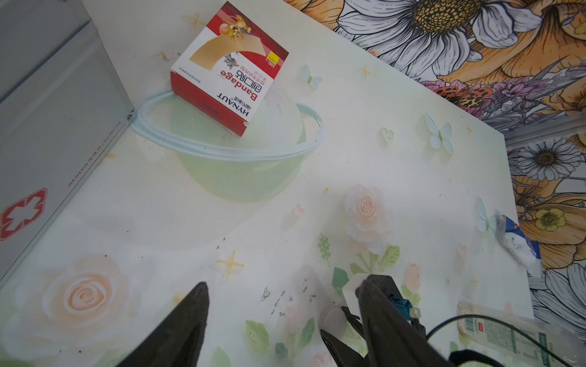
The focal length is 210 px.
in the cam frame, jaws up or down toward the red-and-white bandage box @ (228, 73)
up
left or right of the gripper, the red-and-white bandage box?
left
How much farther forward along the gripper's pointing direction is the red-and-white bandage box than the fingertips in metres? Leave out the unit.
0.223
